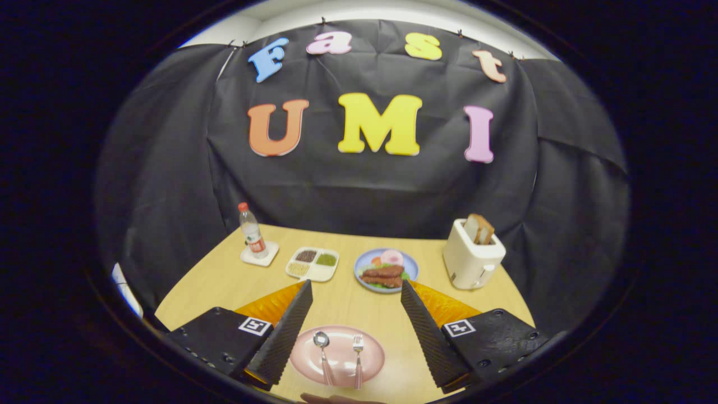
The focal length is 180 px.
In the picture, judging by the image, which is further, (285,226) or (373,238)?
(285,226)

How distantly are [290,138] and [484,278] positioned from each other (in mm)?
937

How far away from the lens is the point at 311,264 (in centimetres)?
53.2

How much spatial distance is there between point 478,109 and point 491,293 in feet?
2.824

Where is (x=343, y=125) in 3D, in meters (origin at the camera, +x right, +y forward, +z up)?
(-0.085, 0.679, 0.384)

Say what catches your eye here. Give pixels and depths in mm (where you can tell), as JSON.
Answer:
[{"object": "fork", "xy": [358, 348]}, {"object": "pink plate", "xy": [336, 356]}, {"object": "white toaster", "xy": [472, 255], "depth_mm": 400}, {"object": "white divided dish", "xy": [312, 264], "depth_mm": 536}, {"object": "water bottle", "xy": [252, 232]}]

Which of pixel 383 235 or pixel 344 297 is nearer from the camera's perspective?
pixel 344 297

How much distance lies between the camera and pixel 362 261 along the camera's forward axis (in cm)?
56.6

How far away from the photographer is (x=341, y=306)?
40.0cm

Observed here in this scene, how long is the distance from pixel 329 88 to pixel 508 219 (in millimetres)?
1173

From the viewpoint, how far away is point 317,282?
480 mm

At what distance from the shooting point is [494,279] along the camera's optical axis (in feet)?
1.518

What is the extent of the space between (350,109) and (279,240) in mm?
683

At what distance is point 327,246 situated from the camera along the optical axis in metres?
0.666

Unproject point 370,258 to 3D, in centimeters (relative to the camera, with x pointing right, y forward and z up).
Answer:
(2.2, 58.7, -20.4)

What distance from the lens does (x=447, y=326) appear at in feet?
0.208

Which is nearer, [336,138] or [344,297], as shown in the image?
[344,297]

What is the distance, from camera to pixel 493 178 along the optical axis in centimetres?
71.1
